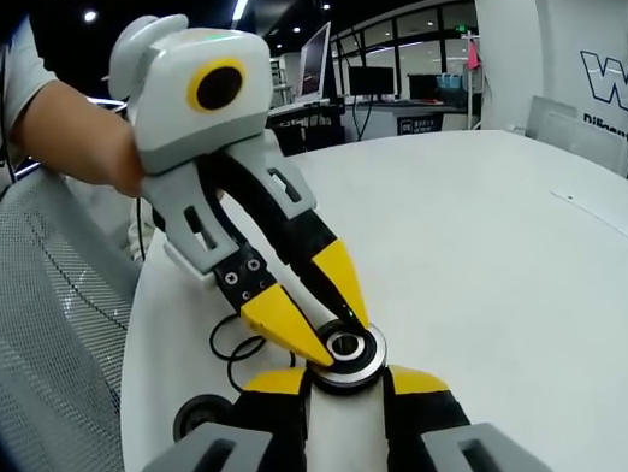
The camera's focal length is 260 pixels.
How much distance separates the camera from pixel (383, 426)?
93 mm
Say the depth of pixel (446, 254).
194 mm
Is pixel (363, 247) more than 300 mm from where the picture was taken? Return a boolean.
false
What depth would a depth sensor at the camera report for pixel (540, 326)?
111 mm
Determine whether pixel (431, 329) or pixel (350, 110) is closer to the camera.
pixel (431, 329)
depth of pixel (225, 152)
122 mm
